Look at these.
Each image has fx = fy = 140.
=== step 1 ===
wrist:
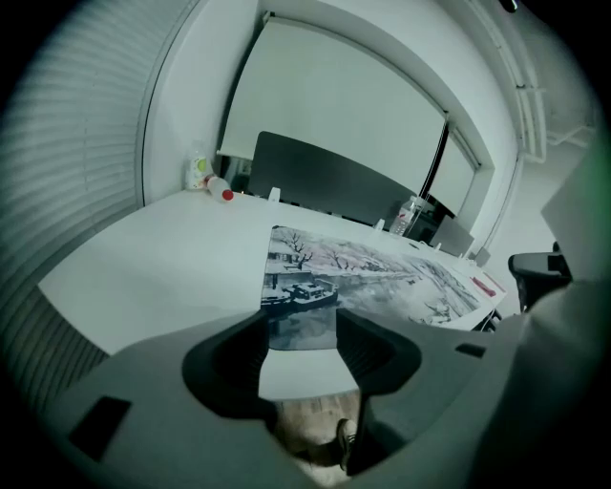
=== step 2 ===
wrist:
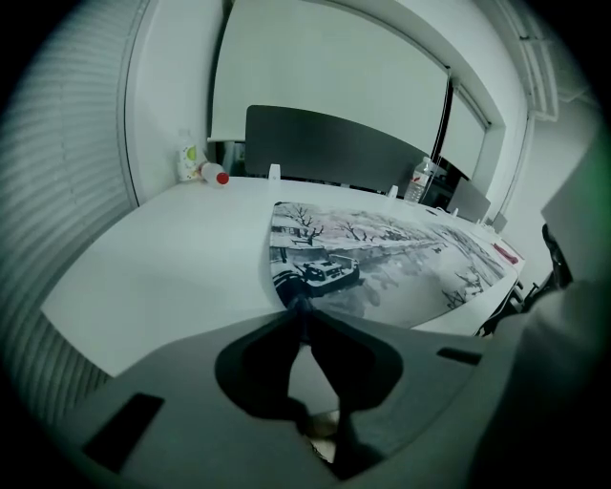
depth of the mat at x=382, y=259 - 20.5 cm.
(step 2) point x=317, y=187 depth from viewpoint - 49.2 cm.
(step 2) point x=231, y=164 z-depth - 95.7 cm.
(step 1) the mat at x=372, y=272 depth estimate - 30.7 cm.
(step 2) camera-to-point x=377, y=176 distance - 54.4 cm.
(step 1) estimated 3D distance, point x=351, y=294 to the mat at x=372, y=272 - 11.3 cm.
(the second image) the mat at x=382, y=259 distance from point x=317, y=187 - 37.1 cm.
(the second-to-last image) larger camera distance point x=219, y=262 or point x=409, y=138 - Point x=409, y=138.
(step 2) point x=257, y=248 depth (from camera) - 18.6 cm.
